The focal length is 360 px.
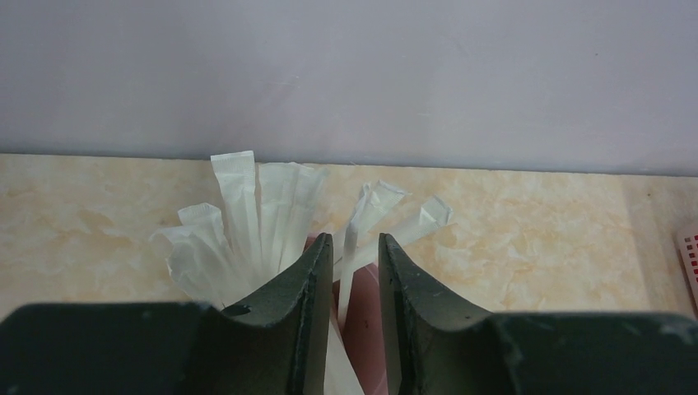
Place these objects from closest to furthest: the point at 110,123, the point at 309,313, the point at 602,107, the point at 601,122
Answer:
the point at 309,313 < the point at 110,123 < the point at 602,107 < the point at 601,122

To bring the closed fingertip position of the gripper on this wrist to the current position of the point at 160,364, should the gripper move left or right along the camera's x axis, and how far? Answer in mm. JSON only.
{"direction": "left", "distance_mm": 17}

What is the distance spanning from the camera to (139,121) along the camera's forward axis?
28.4 cm

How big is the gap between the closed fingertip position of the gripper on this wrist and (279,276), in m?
0.055

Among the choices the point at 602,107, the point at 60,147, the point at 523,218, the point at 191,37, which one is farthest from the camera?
the point at 523,218

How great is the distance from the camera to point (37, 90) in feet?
0.785

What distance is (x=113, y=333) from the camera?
33 mm

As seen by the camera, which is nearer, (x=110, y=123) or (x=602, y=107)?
(x=110, y=123)

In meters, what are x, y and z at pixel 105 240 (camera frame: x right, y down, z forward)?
(-0.212, 0.037, 0.300)

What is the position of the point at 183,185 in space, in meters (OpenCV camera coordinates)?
(-0.160, -0.011, 0.331)

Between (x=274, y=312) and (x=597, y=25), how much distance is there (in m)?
0.272

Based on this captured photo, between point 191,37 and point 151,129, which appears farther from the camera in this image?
point 151,129

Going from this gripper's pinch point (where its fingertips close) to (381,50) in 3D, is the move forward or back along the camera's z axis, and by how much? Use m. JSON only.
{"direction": "forward", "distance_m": 0.087}

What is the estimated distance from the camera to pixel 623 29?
0.770 ft

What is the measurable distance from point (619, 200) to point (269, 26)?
0.510 meters

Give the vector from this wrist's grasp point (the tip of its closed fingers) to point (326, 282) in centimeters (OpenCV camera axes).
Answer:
(-1.0, 1.0, -2.8)

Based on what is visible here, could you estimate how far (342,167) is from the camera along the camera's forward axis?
382mm

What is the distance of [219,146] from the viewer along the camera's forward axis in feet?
1.097

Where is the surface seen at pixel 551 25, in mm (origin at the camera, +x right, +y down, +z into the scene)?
(127, -111, 227)

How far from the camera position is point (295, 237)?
165mm

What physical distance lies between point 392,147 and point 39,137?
312mm

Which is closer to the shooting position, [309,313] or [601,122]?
[309,313]

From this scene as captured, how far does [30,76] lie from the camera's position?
0.227m

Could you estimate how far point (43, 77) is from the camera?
0.229m

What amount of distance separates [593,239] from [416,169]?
0.837ft

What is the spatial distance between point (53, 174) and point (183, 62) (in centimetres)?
18.0

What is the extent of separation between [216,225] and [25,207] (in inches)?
10.59
